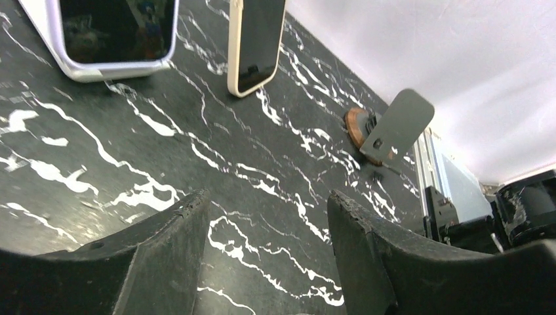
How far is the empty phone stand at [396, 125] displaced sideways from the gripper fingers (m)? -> The arm's lateral step to align the jaws with the empty phone stand at [396, 125] is 0.162 meters right.
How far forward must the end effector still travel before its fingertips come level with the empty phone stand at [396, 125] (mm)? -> The axial distance from the jaws to the empty phone stand at [396, 125] is 186 millimeters.
